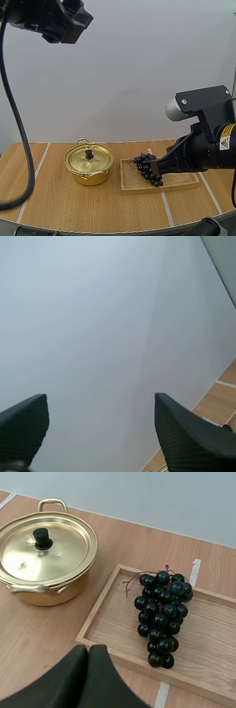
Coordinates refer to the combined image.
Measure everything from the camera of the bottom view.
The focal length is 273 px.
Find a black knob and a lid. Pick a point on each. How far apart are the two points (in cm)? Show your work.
Black knob: pixel (41, 539), depth ~ 40.4 cm
Lid: pixel (23, 555), depth ~ 40.9 cm
Difference across the image ~ 3.7 cm
Depth difference = 40.9 - 40.4 = 0.5 cm
Distance = sqrt(difference across the image**2 + depth difference**2) = sqrt(3.7**2 + 0.5**2) = 3.7 cm
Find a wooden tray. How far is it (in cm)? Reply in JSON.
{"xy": [224, 647], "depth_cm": 39.1}
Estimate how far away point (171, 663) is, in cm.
35.7
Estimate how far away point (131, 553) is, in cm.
52.6
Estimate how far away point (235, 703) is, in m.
0.333
